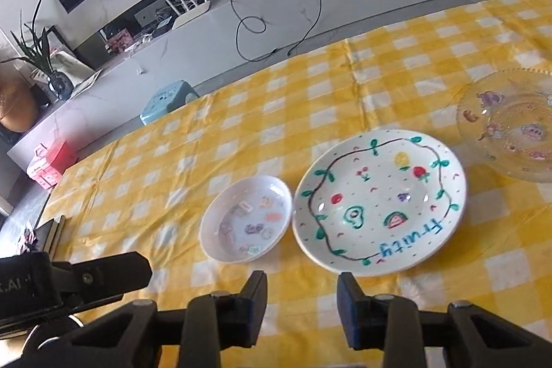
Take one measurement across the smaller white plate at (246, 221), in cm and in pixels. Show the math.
Physical size: about 9.8 cm
Opposite edges: (205, 253), (287, 187)
Size in pixels = sqrt((287 - 205)^2 + (253 - 187)^2) = 105 px
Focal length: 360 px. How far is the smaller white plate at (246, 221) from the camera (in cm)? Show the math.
Distance from the camera = focal length * physical size / size in pixels = 360 * 9.8 / 105 = 33.6 cm
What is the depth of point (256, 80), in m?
0.52
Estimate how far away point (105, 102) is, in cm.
163.1
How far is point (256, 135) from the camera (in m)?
0.42
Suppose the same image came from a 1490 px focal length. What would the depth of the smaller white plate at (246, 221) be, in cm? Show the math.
Distance from the camera = focal length * physical size / size in pixels = 1490 * 9.8 / 105 = 139.1 cm
